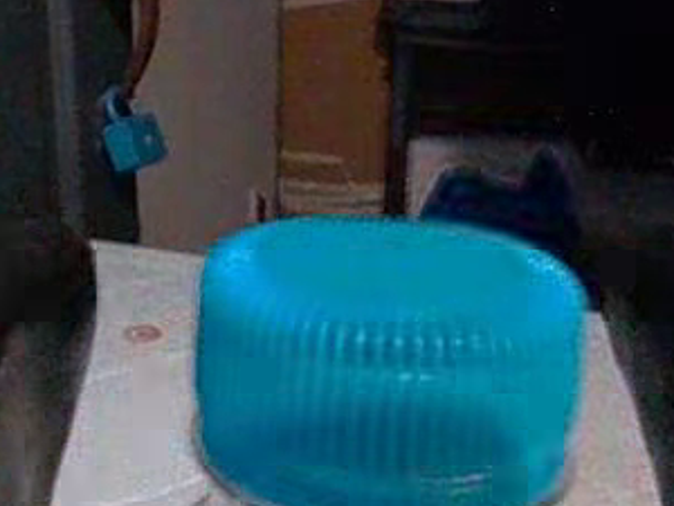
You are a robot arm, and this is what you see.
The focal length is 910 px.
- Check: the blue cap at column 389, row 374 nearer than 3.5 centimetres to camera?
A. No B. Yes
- A
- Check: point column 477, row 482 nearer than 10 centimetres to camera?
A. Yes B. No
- A
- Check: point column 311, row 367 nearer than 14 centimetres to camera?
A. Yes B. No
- A
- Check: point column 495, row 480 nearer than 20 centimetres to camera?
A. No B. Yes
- B
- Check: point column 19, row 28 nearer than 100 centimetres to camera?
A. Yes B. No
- A
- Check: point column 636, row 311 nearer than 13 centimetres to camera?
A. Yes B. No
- A
